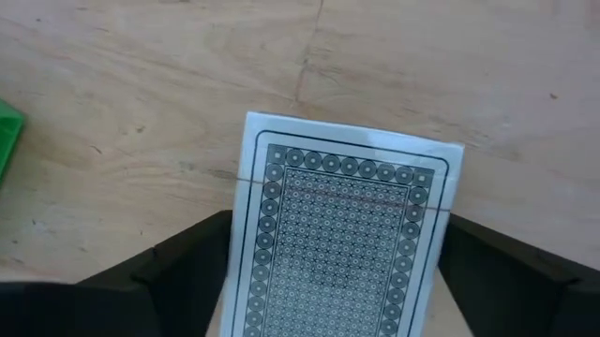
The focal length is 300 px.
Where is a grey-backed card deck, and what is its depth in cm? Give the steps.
Location: (347, 190)
Edge pixels: (234, 223), (438, 252)
Size in pixels = sqrt((438 - 234)^2 + (252 - 223)^2) = 206 px
Actual size: about 6.6 cm
Distance from the camera = focal length * actual size / size in pixels = 300 * 6.6 / 206 = 9.6 cm
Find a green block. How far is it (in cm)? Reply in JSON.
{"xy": [11, 118], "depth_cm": 10.9}
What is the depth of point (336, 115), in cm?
11.0
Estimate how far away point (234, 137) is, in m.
0.113
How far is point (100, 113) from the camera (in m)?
0.114
